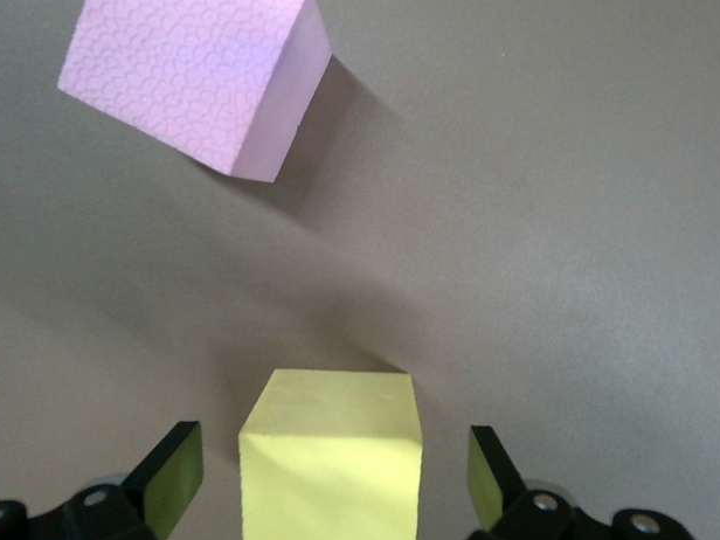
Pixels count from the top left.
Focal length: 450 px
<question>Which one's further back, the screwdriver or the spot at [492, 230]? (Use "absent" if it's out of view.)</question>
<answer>absent</answer>
